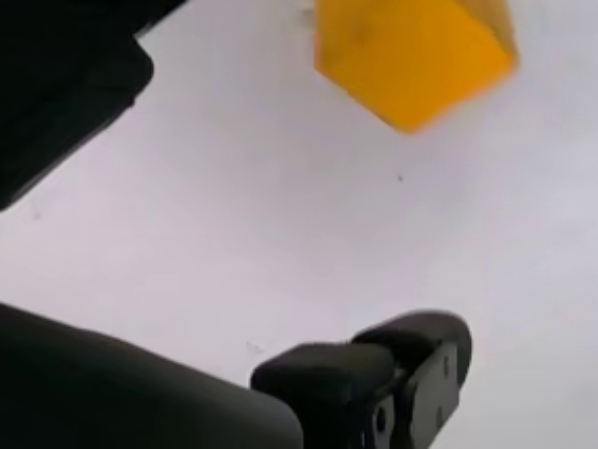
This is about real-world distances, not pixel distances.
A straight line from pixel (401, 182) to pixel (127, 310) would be 17.5cm long.
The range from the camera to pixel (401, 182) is 37.2cm.
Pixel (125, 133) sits 34.9cm from the camera.
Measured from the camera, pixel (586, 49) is 31.3cm away.
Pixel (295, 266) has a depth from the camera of 42.1cm.
